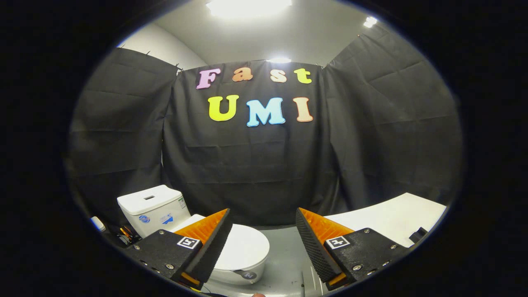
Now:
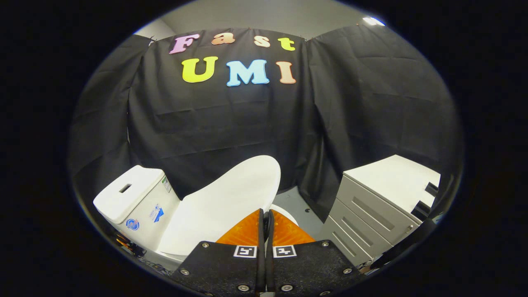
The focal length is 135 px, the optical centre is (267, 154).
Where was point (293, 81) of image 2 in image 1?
[310, 118]
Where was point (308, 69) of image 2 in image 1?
[325, 102]
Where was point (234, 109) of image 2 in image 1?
[253, 149]
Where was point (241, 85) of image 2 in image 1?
[260, 125]
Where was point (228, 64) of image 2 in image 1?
[248, 103]
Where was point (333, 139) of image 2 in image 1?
[348, 177]
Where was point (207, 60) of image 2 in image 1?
[229, 99]
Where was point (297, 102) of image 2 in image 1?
[314, 141]
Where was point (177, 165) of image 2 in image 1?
[200, 191]
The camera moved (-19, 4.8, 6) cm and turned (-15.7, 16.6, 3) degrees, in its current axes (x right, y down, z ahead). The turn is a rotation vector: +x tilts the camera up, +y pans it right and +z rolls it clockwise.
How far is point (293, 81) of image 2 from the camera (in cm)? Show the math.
In image 1: (310, 118)
Lens distortion: too large to triangulate
Depth: about 101.3 cm
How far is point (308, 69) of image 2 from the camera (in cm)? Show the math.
In image 1: (325, 102)
Lens distortion: too large to triangulate
Depth: about 100.5 cm
